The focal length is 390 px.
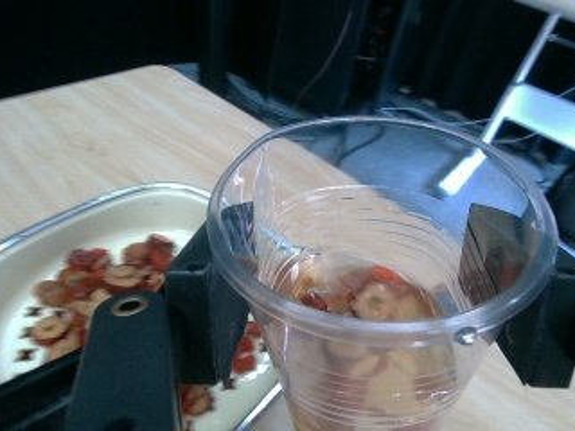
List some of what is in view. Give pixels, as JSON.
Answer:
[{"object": "cup", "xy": [381, 297]}]

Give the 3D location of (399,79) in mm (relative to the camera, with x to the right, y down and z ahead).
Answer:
(533, -643, 1808)

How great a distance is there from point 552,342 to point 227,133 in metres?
0.48

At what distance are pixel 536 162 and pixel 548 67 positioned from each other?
44.2 centimetres

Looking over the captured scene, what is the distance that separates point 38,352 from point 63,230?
0.196ft

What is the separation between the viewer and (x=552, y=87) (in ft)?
5.18

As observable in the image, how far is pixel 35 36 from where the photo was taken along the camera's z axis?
3.766ft

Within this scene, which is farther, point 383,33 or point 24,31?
point 383,33

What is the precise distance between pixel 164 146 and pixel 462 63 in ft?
5.95

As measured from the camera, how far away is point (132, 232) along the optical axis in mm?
232

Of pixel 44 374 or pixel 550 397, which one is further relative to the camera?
pixel 550 397

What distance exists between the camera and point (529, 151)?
1.79m

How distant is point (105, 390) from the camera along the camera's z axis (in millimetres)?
53

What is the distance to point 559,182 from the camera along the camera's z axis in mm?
819

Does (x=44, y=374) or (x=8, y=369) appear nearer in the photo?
(x=44, y=374)

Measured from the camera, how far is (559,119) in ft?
4.71

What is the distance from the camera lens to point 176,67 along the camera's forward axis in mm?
1550

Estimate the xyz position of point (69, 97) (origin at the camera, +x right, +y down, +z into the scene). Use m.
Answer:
(-0.279, -0.152, 0.525)
